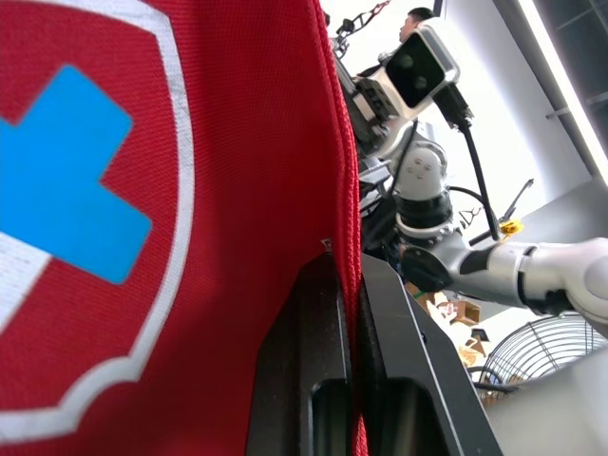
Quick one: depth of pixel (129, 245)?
About 0.087 m from the camera.
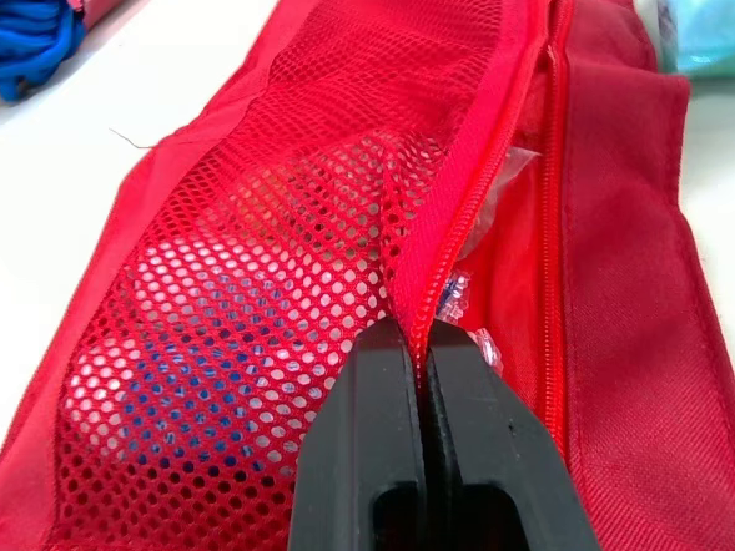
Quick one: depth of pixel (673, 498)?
About 0.092 m from the camera.
